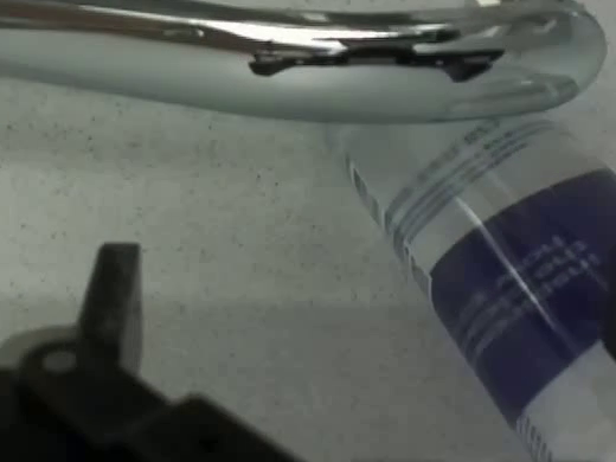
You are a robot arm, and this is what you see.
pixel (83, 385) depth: 109mm
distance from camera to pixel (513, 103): 196mm
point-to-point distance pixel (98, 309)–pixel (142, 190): 234mm
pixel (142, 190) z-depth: 358mm
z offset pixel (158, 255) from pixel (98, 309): 254mm
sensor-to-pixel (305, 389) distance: 382mm
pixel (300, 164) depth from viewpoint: 379mm
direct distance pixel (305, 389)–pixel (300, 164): 97mm
